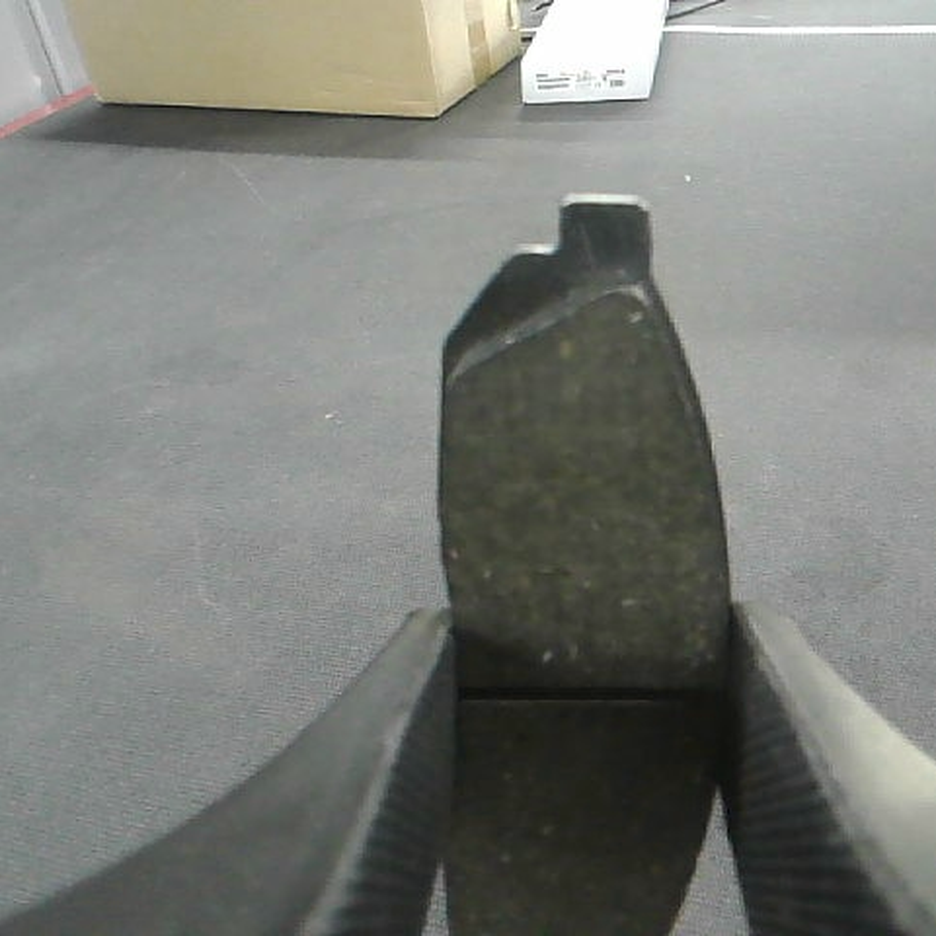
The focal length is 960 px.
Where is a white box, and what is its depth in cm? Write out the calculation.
Pixel: (593, 47)
Endpoints: (527, 51), (658, 51)
Apparent size = 658 - 527 = 131 px
Physical size ≈ 14.5 cm
Distance from the camera = focal length × physical size / apparent size = 960 × 14.5 / 131 = 106.3 cm
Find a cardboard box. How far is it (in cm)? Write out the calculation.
Pixel: (338, 57)
Endpoints: (84, 58), (509, 58)
Apparent size = 509 - 84 = 425 px
Physical size ≈ 50.0 cm
Distance from the camera = focal length × physical size / apparent size = 960 × 50.0 / 425 = 112.9 cm
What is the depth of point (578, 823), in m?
0.121
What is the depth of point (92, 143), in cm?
107.9
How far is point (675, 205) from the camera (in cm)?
82.7
